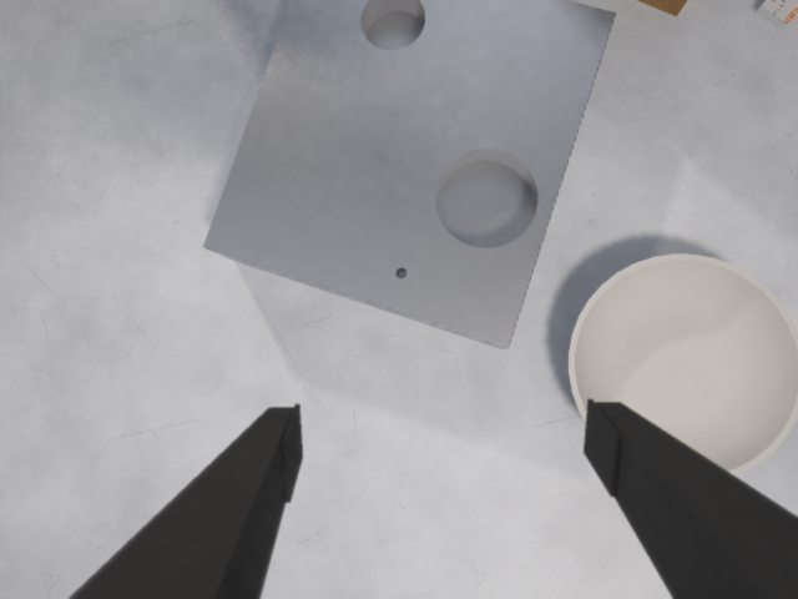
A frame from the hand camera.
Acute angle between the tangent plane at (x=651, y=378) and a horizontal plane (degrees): 0°
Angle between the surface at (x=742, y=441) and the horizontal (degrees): 53°
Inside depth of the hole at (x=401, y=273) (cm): 1 cm
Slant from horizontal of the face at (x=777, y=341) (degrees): 56°
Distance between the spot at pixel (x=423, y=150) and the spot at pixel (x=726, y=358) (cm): 19 cm
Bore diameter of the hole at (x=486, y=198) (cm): 5 cm
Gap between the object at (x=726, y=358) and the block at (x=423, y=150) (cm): 3 cm
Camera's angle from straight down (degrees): 8°
